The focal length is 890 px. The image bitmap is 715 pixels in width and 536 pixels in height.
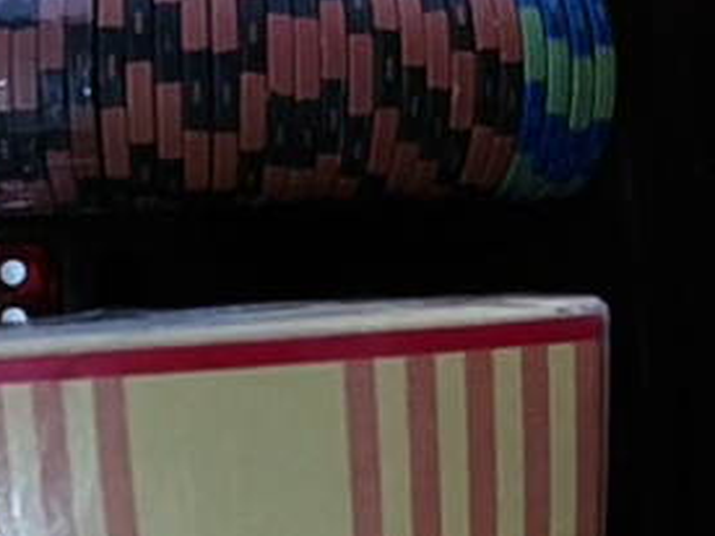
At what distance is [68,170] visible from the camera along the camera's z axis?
4.26 inches

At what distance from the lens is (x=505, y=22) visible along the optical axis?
0.11 meters

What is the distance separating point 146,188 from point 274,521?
0.06m

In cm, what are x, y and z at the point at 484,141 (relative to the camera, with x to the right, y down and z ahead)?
(1.7, -1.7, 11.8)

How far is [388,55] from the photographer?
11.1cm

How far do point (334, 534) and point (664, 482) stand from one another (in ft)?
0.22

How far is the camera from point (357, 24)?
0.360ft

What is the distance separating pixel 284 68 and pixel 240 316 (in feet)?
0.15

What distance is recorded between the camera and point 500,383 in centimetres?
7.2

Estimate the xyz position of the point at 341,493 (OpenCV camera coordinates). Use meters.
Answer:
(-0.001, 0.018, 0.069)

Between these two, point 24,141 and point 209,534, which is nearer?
point 209,534

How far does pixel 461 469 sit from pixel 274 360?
0.02m

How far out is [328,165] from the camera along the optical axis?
0.12 metres

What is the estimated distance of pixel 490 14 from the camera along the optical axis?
11.4 cm

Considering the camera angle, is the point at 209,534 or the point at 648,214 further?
the point at 648,214

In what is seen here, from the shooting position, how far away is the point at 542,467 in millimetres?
73

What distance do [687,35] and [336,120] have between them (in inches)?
2.20

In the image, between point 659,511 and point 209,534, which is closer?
point 209,534

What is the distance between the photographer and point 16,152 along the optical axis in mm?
104

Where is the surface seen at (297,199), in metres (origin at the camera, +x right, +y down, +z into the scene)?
(-0.008, -0.010, 0.124)
